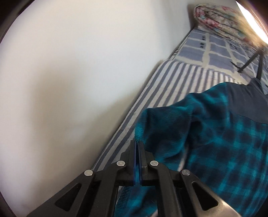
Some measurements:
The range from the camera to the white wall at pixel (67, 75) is 14.7 cm.
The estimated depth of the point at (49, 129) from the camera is 15.2 cm.
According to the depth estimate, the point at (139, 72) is 28.7 cm from the camera.
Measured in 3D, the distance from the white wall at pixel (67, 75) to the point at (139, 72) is 20.3 cm.
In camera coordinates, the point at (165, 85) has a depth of 28.5 cm.
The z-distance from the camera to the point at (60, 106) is 15.8 cm.
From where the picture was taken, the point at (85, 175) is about 5.8 cm away.
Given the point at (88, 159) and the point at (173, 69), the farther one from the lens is the point at (173, 69).
